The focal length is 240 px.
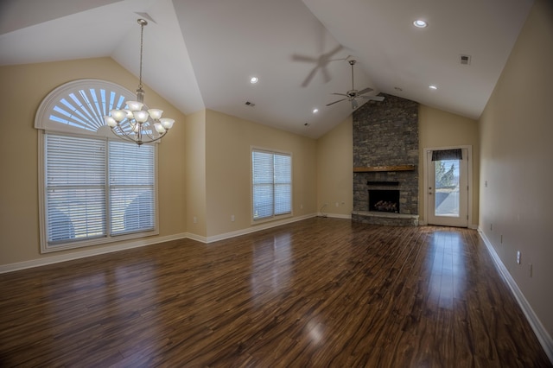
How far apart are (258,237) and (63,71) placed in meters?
4.65

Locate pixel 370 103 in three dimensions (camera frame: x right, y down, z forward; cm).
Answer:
(297, -256, 754)

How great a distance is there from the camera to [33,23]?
2736 mm

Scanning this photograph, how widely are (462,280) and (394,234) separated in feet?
8.65

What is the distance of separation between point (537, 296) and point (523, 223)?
0.74 meters

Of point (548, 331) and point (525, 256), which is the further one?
point (525, 256)

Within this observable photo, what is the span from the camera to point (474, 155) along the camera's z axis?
6.07m

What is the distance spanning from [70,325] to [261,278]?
6.44ft

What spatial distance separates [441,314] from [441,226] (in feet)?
16.7

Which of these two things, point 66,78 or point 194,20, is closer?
point 194,20

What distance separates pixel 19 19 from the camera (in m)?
2.58

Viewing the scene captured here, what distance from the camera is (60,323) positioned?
7.30ft

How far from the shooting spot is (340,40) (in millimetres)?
4297

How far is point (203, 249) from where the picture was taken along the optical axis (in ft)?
15.2

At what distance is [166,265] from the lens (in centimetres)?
374

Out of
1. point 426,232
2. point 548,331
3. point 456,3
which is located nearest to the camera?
point 548,331

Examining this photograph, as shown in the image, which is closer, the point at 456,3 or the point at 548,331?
the point at 548,331

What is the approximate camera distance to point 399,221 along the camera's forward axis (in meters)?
6.66

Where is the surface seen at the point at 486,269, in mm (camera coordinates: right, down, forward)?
(2972, 1215, 3369)

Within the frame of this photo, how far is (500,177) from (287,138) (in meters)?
5.11

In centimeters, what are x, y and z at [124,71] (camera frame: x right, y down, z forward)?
(-294, -219, 462)

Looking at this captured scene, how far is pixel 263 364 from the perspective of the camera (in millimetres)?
1676

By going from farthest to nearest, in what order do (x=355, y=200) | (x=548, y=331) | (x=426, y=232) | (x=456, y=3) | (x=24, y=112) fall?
(x=355, y=200) → (x=426, y=232) → (x=24, y=112) → (x=456, y=3) → (x=548, y=331)
